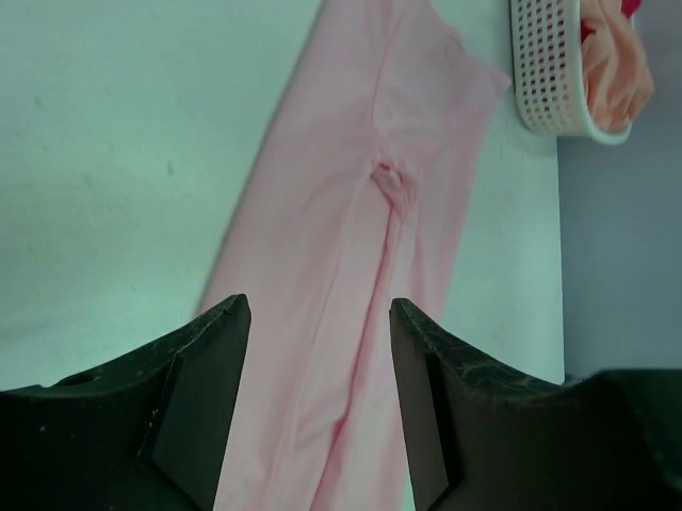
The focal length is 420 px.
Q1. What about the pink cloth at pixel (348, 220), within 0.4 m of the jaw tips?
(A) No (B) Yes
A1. (B) Yes

